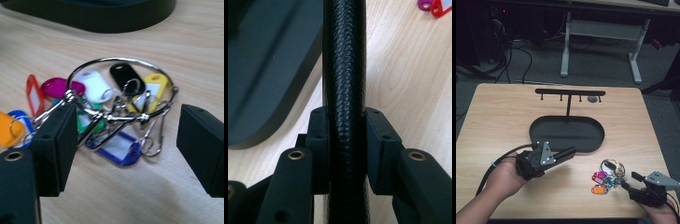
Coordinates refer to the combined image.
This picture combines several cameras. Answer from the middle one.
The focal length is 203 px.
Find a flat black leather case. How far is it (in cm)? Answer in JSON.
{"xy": [345, 70], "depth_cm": 9.3}
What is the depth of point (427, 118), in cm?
19.6
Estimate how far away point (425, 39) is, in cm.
21.6
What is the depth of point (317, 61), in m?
0.246
